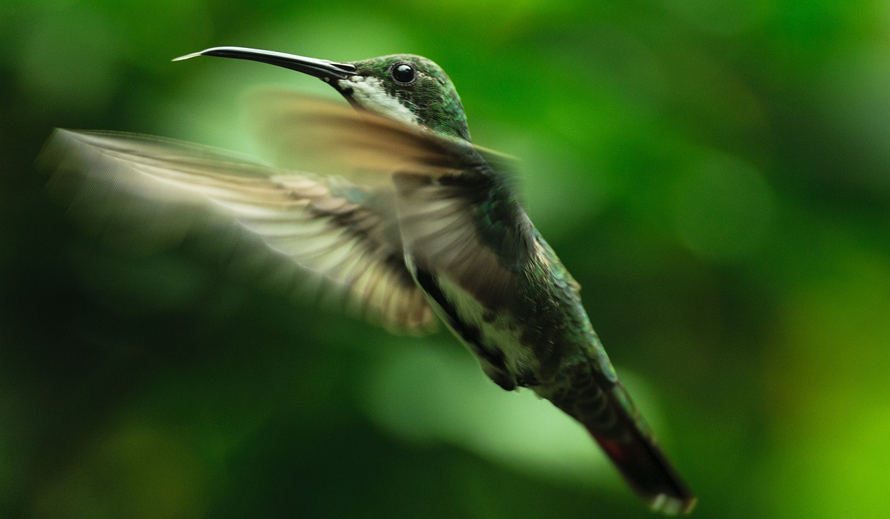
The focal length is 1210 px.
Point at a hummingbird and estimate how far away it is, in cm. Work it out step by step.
Pixel: (397, 234)
Edges: (59, 131), (695, 500)
Size in pixels = √((695 - 59)² + (500 - 131)²) = 735 px
Physical size ≈ 10.6 cm
Distance from the camera = focal length · physical size / size in pixels = 1210 · 10.6 / 735 = 17.5 cm
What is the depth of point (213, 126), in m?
0.230
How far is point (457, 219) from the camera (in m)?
0.153
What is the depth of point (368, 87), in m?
0.176
